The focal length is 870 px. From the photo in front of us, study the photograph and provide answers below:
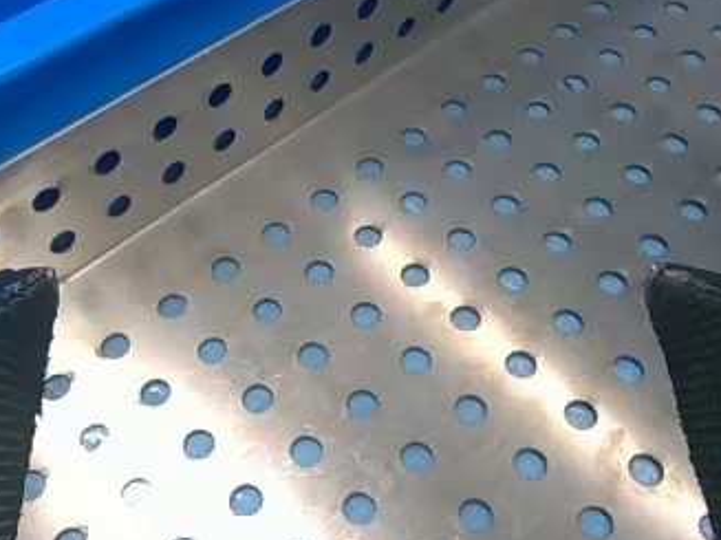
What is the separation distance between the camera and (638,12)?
275 mm

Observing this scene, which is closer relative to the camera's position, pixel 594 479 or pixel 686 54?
pixel 594 479

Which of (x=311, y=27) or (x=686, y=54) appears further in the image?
(x=686, y=54)

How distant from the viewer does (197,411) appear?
0.191 meters

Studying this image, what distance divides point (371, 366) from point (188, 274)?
0.050 meters

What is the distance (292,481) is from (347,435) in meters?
0.016

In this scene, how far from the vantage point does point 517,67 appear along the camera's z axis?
0.259 meters

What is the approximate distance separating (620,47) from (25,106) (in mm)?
177

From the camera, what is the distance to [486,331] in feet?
0.682

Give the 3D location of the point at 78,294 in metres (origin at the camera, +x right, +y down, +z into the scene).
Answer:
(-0.068, 0.006, 0.205)

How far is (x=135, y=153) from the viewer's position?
196 millimetres

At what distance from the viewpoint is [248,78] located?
20.9cm

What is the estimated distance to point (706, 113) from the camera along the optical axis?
0.836ft

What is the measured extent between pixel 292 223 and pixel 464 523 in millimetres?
82

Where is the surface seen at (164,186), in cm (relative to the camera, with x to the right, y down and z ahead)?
(-4.9, -2.1, 21.2)

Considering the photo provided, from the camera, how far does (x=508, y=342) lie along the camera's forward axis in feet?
0.677

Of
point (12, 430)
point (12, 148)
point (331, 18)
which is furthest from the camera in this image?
point (331, 18)

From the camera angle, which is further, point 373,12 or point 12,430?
point 373,12

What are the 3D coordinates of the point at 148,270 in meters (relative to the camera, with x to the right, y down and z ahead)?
(-0.052, 0.000, 0.210)

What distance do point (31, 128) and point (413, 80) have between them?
0.117 metres

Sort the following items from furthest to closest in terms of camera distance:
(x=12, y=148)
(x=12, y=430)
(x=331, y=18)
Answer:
(x=331, y=18)
(x=12, y=148)
(x=12, y=430)

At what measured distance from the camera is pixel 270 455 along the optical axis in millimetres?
187

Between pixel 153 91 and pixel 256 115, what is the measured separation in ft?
0.128
